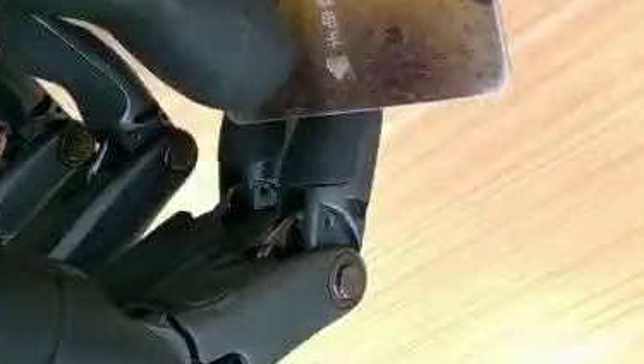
### For the log: distance between point (507, 253) and point (605, 33)?
a: 43 mm
b: 73 mm
c: 124 mm
d: 211 mm
b

### please estimate depth for point (450, 160)
a: 323 mm
b: 199 mm
b

### I'd like to know the distance between point (502, 337) and point (571, 325).
a: 107 mm
b: 63 mm
c: 22 mm
d: 37 mm
c

### For this image, determine the depth of point (605, 33).
a: 177 mm
b: 102 mm
c: 306 mm
d: 531 mm
a

### How far does point (507, 253) lie from the point of view of this shot?
a: 381 mm
b: 222 mm
b

